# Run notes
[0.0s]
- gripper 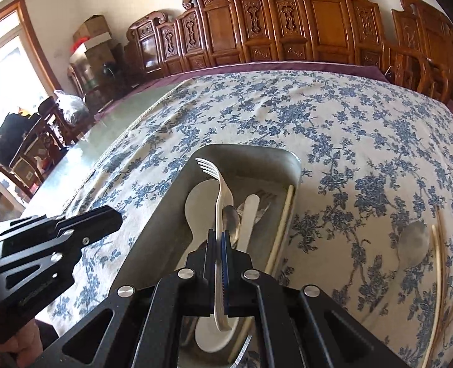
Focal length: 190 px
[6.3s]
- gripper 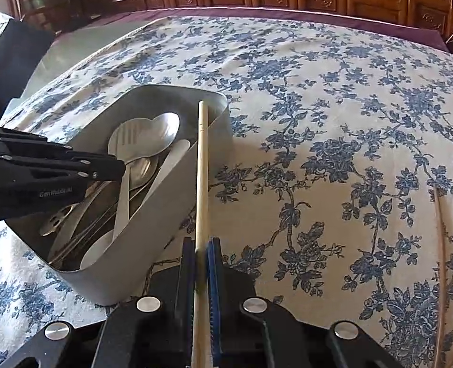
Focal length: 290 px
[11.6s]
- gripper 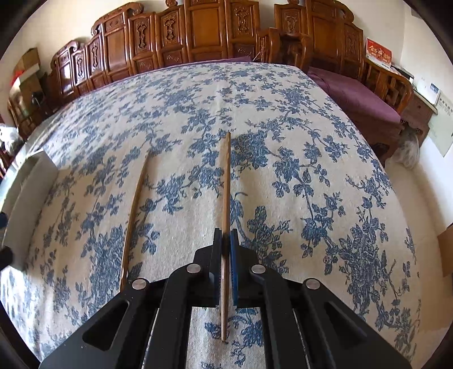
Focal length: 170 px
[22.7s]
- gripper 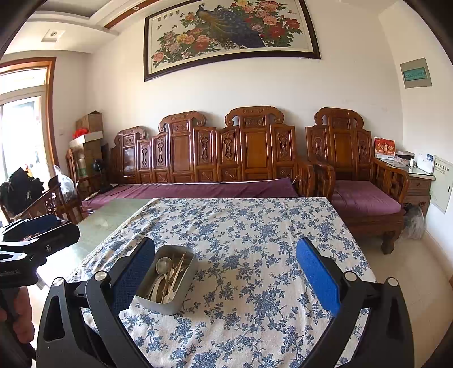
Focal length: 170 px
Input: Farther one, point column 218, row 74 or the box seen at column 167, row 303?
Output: point column 218, row 74
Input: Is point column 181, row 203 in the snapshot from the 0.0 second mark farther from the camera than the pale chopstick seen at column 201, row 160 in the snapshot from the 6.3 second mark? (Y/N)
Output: Y.
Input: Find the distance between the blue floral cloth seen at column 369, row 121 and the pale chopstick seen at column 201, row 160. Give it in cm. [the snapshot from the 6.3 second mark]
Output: 23.3
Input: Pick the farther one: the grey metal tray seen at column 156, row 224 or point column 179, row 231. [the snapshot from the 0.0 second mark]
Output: point column 179, row 231
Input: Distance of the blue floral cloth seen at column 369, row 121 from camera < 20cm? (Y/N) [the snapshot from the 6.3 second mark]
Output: N.
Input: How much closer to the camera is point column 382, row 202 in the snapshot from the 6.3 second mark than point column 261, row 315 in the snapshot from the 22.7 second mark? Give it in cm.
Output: 8.2
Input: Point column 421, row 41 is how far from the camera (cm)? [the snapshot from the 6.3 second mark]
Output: 76.4
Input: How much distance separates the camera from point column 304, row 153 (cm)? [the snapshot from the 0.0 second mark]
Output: 25.1
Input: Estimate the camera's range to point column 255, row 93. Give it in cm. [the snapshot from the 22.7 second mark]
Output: 136.3
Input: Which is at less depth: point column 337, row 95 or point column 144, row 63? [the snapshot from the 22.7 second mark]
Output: point column 337, row 95
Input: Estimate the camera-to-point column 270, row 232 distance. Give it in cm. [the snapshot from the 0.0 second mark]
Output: 18.8
